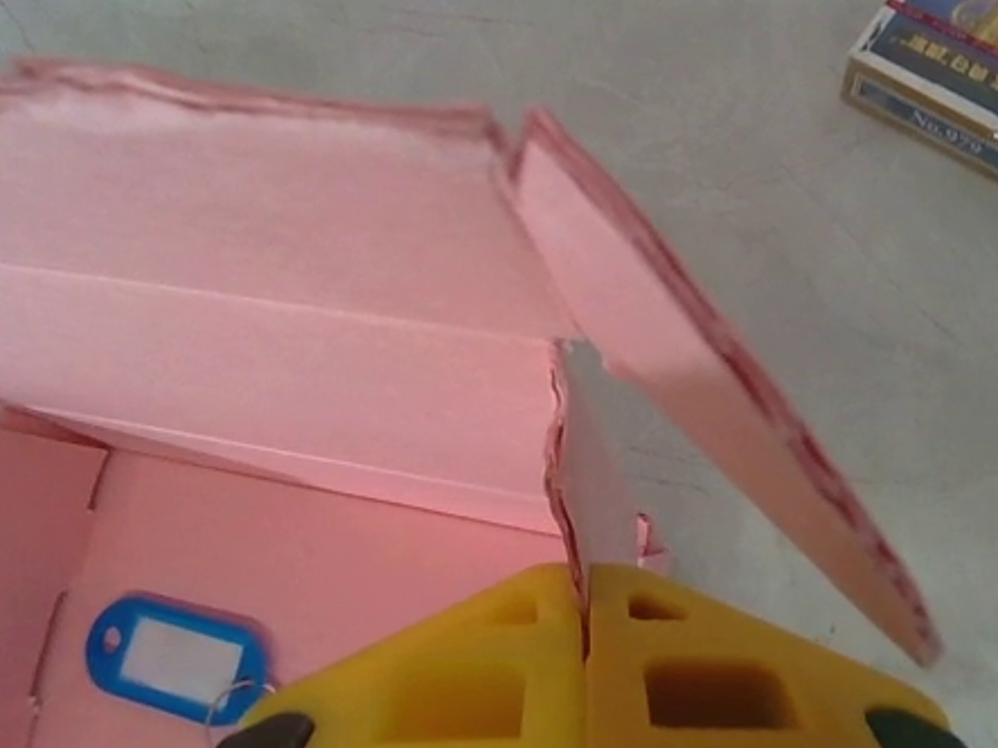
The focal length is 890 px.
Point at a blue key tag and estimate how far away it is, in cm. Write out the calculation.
Location: (172, 659)
Edges: (163, 711), (191, 611)
Apparent size = sqrt((191 - 163)**2 + (711 - 611)**2) = 104 px
True size ~ 2.3 cm
Depth = focal length * true size / apparent size = 890 * 2.3 / 104 = 19.7 cm
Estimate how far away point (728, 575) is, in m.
0.202
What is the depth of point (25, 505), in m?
0.204
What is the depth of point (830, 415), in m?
0.209
